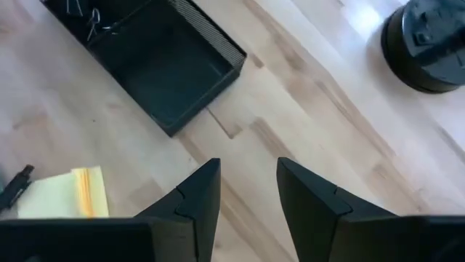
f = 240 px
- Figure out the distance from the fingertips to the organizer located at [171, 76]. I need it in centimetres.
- 19.0 centimeters
